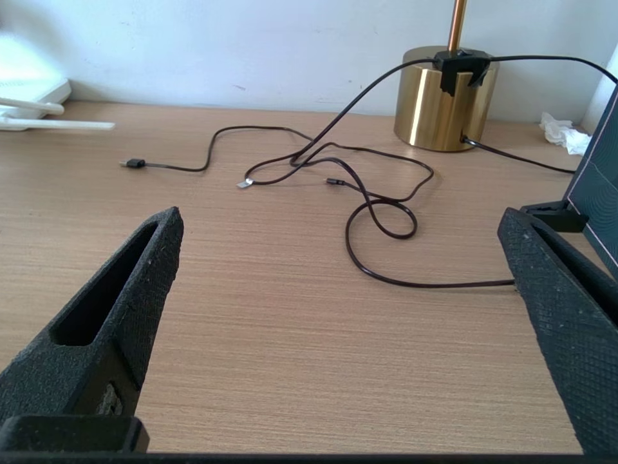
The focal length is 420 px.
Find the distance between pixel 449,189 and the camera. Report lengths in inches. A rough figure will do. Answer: about 18 inches
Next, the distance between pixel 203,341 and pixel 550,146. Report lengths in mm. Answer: about 514 millimeters
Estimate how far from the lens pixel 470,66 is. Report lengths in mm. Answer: about 467 millimeters
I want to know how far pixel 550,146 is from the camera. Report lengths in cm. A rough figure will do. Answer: about 55 centimeters
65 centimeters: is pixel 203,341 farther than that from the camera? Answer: no
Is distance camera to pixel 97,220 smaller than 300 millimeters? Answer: no
